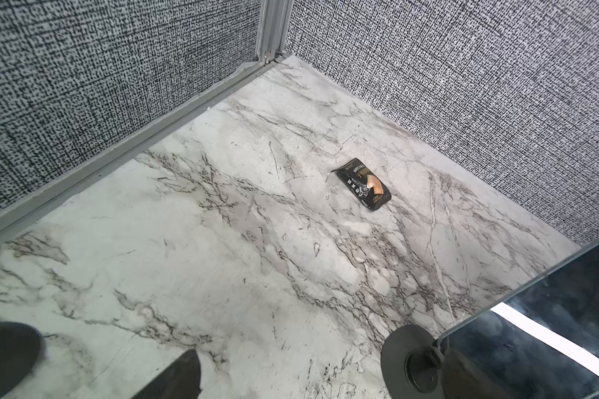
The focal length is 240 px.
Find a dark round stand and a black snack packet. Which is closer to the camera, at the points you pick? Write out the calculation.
Dark round stand: pixel (409, 361), depth ≈ 23.8 cm
Black snack packet: pixel (371, 191), depth ≈ 32.0 cm
Compare the depths: 23.8 < 32.0
Answer: dark round stand
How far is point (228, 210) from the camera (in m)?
0.254
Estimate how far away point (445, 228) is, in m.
0.368
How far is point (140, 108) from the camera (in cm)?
31.1
